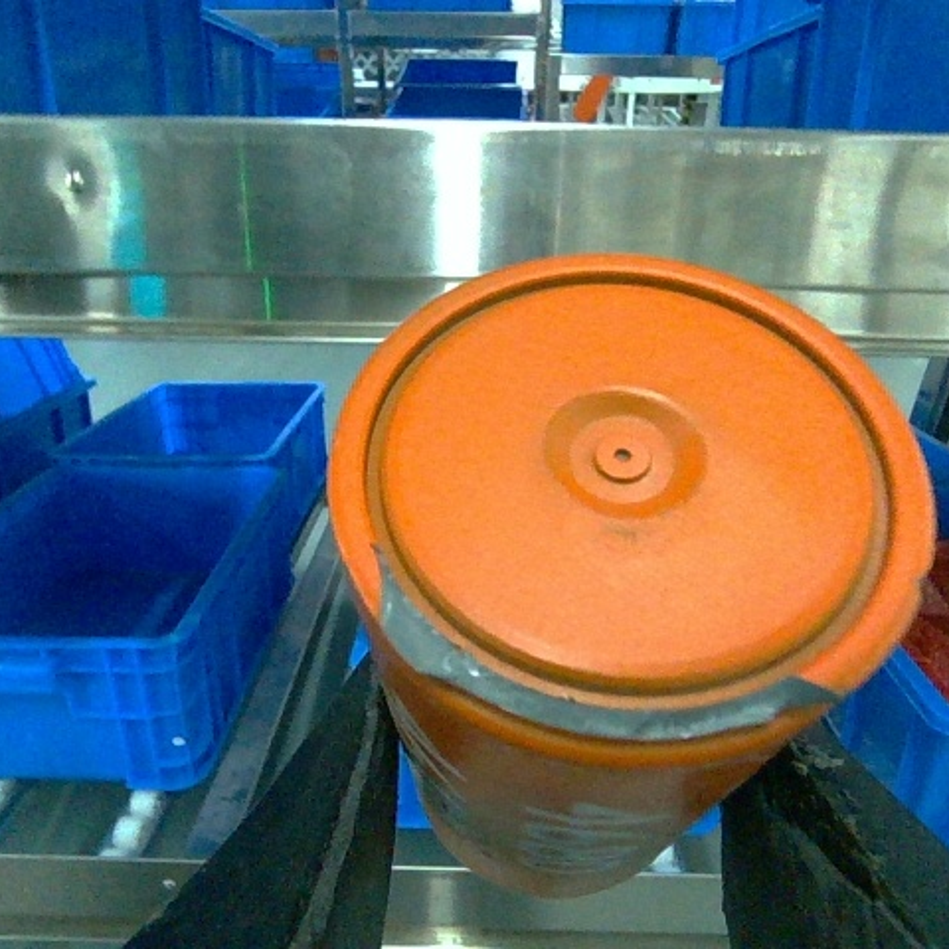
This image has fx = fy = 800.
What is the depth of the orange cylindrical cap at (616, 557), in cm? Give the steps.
Physical size: about 4.5 cm
Edge pixels: (416, 317), (776, 747)
Size in pixels = sqrt((776 - 416)^2 + (747 - 317)^2) = 561 px
Depth = focal length * physical size / size in pixels = 800 * 4.5 / 561 = 6.4 cm
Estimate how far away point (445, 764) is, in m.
0.075
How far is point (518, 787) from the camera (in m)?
0.069
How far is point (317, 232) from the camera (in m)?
0.355
